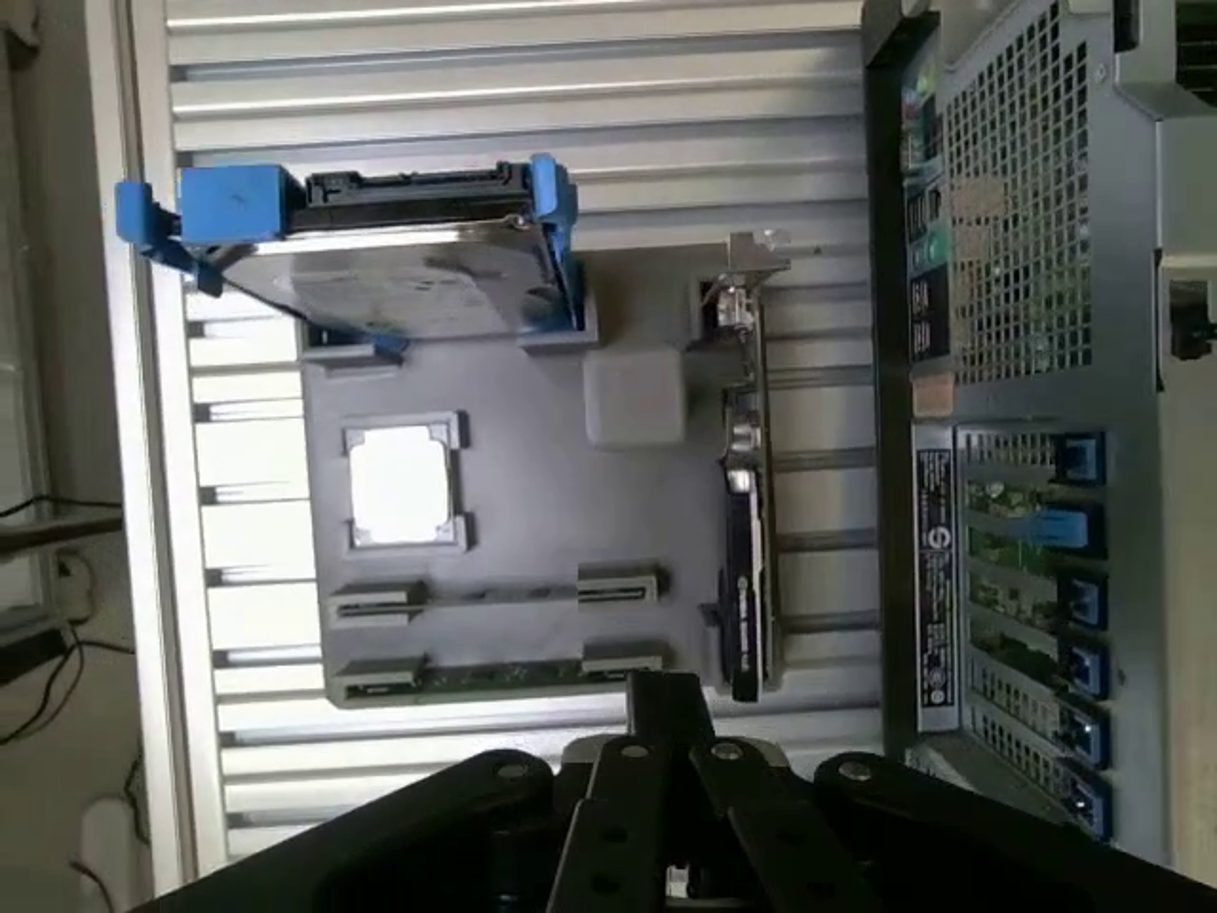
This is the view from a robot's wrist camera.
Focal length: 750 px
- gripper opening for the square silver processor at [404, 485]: 4.6 cm
